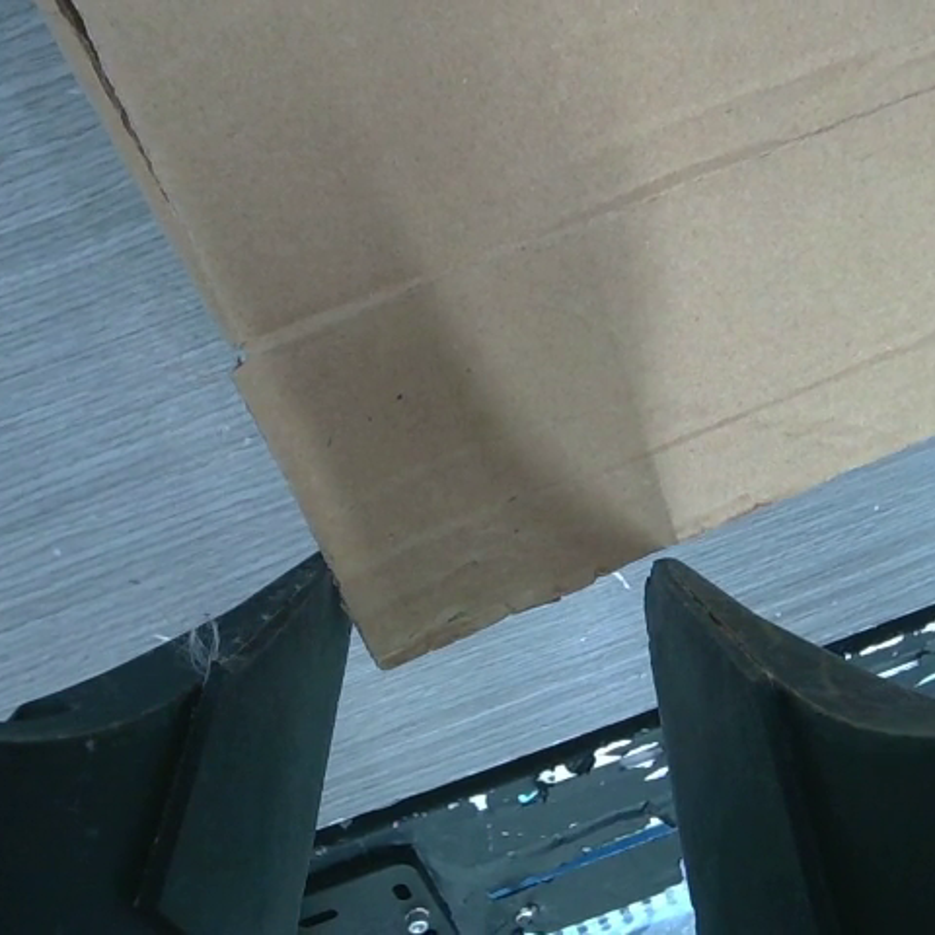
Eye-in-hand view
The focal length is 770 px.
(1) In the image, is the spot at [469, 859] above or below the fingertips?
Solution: The spot at [469, 859] appears below the fingertips in the image.
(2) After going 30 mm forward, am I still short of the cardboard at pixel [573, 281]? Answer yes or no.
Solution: No
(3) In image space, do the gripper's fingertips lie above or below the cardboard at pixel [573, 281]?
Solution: The gripper's fingertips appear below the cardboard at pixel [573, 281] in the frame.
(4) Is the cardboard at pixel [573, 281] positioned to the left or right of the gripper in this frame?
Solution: Looks like right.
